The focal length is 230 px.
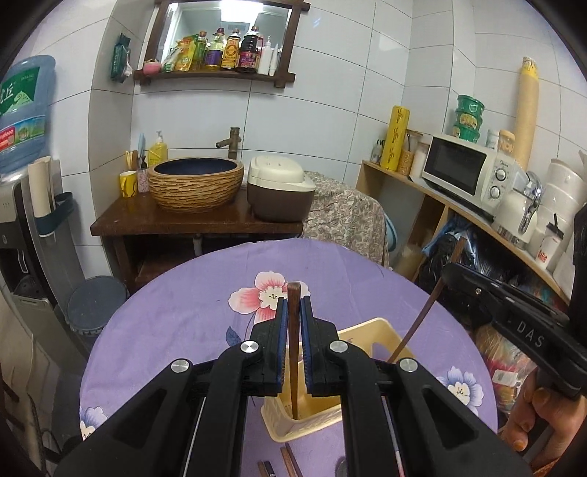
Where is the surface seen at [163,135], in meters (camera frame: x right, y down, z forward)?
(-0.630, -0.533, 0.857)

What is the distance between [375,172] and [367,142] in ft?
0.64

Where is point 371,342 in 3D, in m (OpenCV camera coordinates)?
(0.089, 0.111, 0.234)

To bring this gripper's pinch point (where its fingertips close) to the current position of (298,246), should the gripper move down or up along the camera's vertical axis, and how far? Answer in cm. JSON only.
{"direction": "up", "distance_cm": 3.5}

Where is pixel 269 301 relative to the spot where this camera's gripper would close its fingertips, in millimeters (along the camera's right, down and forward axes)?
(-49, 74, 304)

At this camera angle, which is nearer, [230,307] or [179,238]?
[230,307]

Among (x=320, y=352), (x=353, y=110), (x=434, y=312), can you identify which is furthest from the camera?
(x=353, y=110)

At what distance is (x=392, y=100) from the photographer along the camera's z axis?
1.06 metres

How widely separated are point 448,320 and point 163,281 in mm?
670

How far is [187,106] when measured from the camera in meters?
0.82

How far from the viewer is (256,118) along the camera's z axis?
96.0cm

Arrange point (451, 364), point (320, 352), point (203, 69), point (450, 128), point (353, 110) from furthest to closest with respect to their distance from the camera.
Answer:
point (353, 110)
point (450, 128)
point (203, 69)
point (451, 364)
point (320, 352)

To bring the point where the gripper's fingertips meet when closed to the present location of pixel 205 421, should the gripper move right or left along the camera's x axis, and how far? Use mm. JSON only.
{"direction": "left", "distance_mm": 22}

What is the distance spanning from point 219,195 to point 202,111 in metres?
0.51

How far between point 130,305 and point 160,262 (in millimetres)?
599

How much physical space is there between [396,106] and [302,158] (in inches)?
23.36

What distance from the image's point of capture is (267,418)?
0.23 metres

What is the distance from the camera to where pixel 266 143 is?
104.3 cm

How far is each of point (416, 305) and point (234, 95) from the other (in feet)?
3.63

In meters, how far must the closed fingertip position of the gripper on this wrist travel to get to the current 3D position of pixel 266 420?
0.22

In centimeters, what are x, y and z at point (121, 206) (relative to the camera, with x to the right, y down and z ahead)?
(-70.2, -16.5, 70.6)

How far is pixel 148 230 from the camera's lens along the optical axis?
0.63 metres

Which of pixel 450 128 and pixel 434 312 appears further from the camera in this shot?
pixel 450 128

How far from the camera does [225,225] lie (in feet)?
2.33

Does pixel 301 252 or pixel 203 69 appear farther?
pixel 203 69

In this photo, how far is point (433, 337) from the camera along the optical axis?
396 millimetres

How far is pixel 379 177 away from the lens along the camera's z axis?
4.255ft
